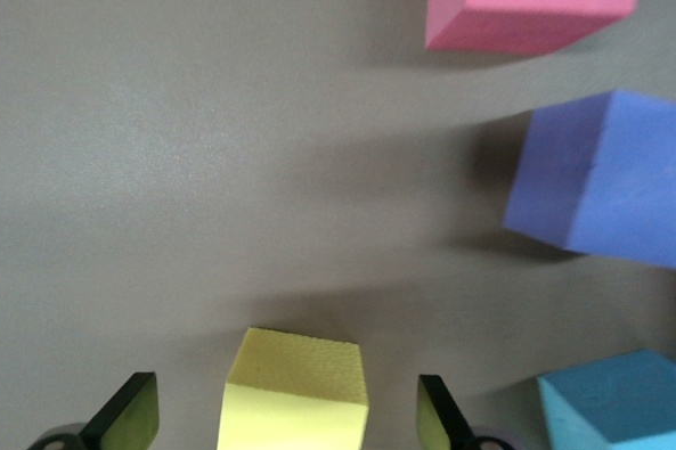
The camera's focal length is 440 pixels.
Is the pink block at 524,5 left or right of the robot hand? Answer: right
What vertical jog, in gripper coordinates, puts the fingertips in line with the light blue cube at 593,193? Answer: 7.7cm up
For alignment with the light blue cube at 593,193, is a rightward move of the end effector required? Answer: yes
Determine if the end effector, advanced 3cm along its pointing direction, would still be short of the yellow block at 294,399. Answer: no
